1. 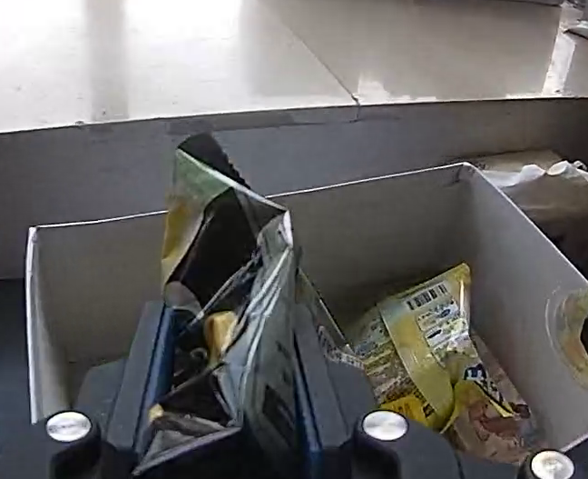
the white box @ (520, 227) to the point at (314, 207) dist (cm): 13.3
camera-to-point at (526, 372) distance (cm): 34.2
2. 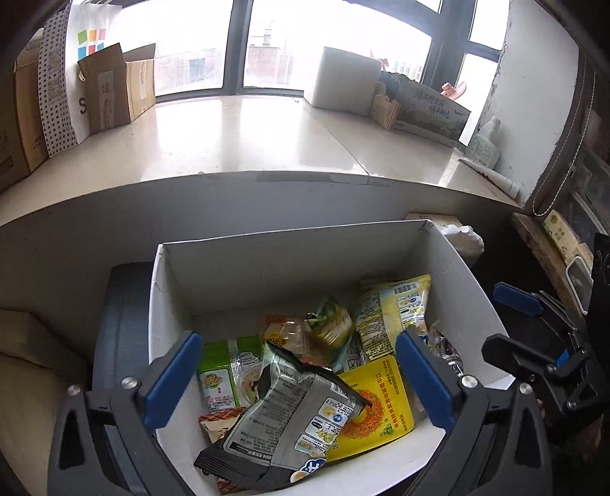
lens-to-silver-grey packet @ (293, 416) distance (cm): 14.8
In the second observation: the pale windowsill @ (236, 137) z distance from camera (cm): 30.4
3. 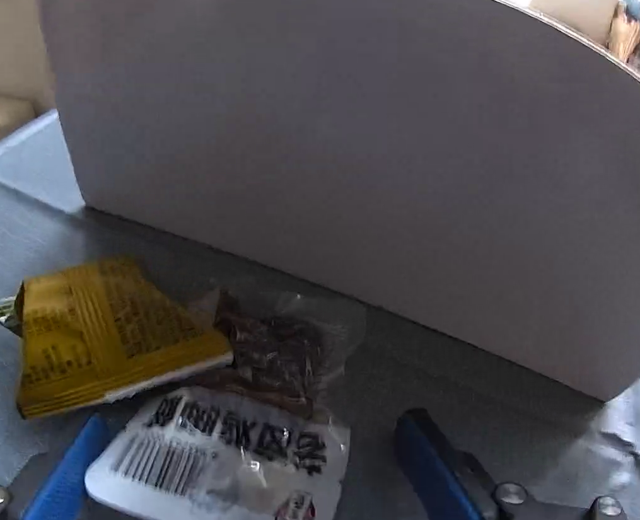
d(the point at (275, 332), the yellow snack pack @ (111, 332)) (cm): 5.5
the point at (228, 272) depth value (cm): 15.6
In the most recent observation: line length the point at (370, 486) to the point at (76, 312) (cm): 10.4
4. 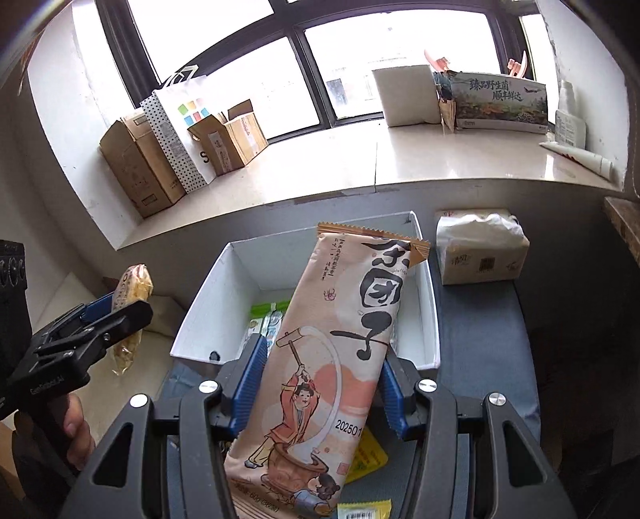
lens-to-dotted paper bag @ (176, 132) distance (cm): 58.5
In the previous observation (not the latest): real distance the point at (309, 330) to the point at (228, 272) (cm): 4.3
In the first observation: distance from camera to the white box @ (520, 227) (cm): 33.6
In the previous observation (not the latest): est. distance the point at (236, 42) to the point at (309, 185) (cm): 5.2
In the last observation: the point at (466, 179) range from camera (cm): 29.8
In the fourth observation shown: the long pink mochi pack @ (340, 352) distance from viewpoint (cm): 9.7
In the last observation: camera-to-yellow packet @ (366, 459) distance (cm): 20.3
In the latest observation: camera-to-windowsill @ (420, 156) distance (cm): 38.8
